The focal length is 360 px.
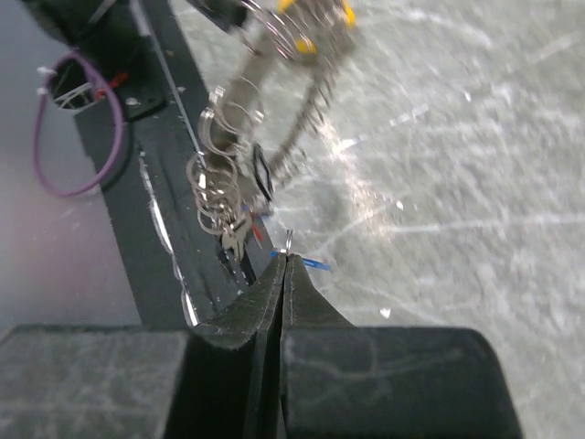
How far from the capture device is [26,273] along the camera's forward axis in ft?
1.307

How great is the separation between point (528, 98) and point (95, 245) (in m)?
0.492

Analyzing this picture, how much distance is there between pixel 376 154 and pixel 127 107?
302 mm

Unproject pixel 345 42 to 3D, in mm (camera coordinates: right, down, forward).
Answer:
(54, -207, 422)

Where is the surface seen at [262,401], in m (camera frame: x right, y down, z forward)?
(-0.006, 0.032, 0.062)

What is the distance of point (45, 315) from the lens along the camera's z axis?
38.2 cm

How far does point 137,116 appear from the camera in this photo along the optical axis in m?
0.428

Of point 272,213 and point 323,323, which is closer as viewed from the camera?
point 323,323

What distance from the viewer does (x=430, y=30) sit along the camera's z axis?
41.0 cm

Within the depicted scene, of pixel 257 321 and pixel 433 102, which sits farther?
pixel 433 102

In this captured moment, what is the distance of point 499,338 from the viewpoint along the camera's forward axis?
12.48 inches

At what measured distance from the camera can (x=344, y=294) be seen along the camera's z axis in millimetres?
346

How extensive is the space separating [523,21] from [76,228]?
1.816 feet

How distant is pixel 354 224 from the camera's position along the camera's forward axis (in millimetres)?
363

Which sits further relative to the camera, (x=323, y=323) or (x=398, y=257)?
(x=398, y=257)

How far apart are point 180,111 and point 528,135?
0.385 m

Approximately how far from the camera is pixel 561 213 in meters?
0.337

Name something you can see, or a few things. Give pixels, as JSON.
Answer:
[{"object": "keyring", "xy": [239, 110]}, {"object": "blue key", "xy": [313, 263]}]
